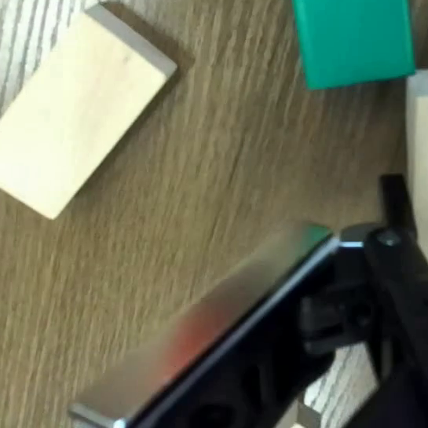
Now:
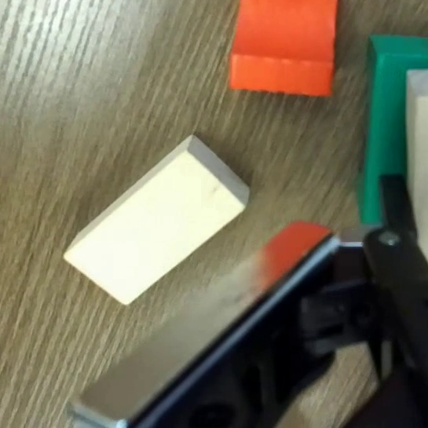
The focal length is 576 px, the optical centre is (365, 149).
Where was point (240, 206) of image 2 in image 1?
[162, 77]
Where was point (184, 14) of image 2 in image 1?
out of view
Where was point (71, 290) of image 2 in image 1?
out of view
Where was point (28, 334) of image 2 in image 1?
out of view
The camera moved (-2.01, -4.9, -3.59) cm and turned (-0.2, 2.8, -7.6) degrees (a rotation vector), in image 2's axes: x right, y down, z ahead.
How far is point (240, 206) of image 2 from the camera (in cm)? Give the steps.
Match in image 1: (162, 77)
Lens distortion: small
Without the rotation = (162, 77) rotated by (0.2, -2.8, 7.6) degrees = (141, 45)
Disparity in y = 45 - 206 = -161 px
Pixels from centre = 45 - 149 = -104 px
Depth = (focal length · move down - pixels from centre · move ahead) / disparity = (576 · (-4.9) - (-104) · (-3.59)) / (-161) = (-2822.4 - 373.36) / (-161) = -3195.76 / (-161) = 19.8 cm
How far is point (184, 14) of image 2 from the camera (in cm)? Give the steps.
Match in image 1: out of view, so can't triangulate
Depth by eye ≈ 18.6 cm
